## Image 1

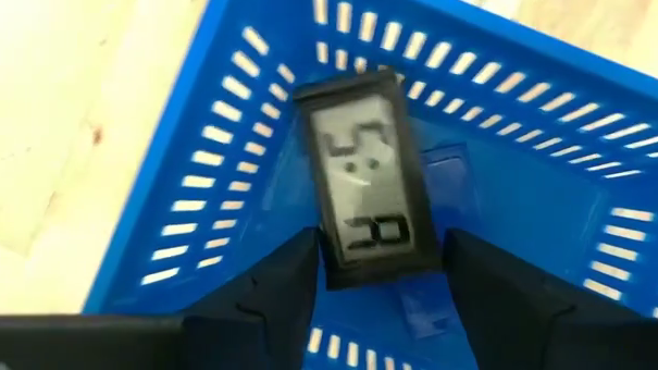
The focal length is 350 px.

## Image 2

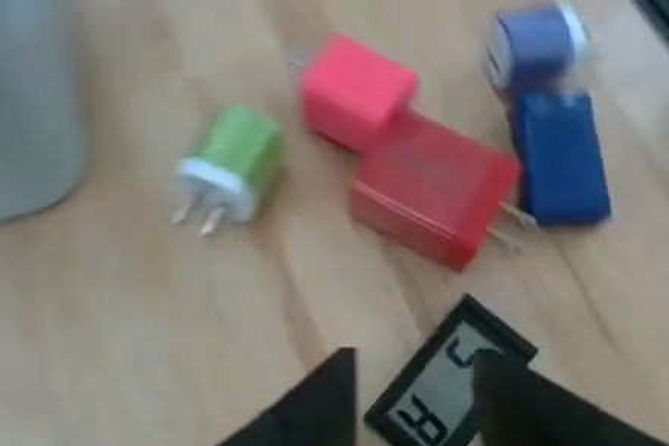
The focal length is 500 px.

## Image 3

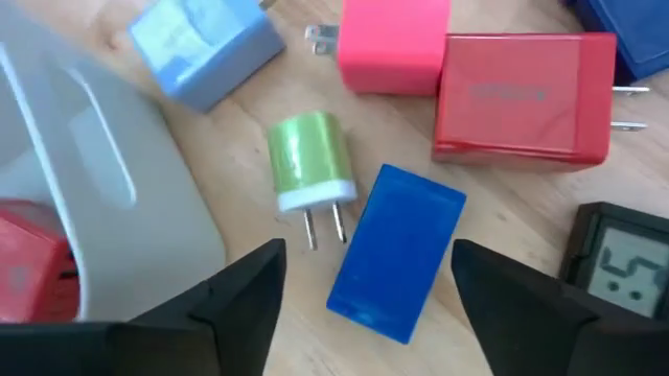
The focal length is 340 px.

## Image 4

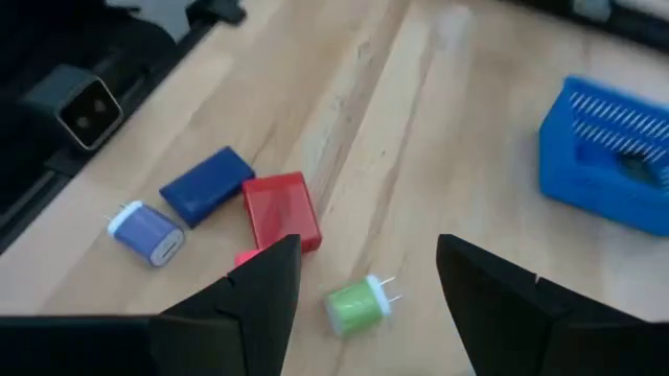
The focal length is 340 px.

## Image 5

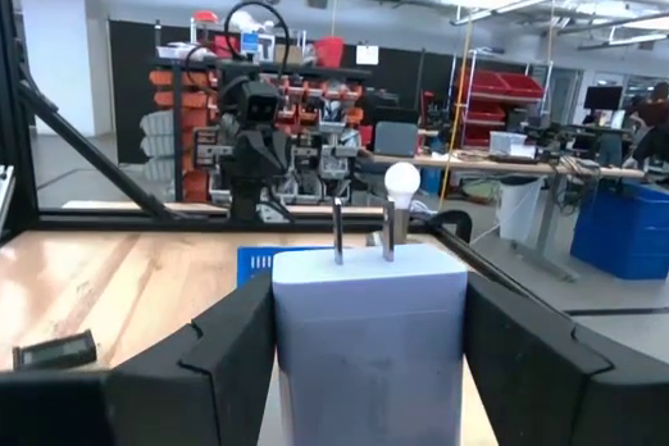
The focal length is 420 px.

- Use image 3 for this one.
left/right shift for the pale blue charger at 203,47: 7cm left
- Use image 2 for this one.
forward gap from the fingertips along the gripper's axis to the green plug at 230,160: 10cm
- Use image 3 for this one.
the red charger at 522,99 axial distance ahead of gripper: 2cm
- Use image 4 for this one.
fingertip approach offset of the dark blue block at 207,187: 13cm
